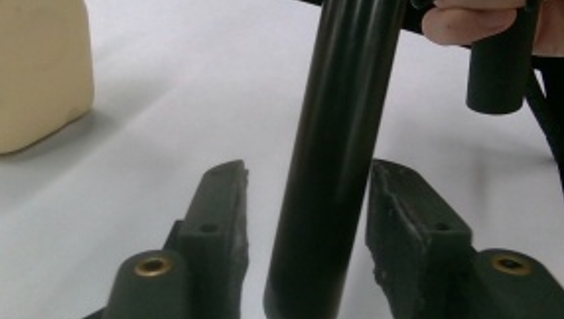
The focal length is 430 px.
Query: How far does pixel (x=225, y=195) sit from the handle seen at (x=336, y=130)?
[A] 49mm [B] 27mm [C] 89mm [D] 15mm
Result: B
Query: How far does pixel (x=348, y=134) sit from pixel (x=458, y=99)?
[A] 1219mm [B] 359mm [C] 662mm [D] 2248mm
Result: B
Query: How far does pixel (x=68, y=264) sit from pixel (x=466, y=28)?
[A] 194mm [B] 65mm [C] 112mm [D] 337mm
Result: A
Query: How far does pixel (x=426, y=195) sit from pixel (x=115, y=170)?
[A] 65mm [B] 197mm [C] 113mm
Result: B
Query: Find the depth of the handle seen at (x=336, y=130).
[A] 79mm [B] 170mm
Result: A
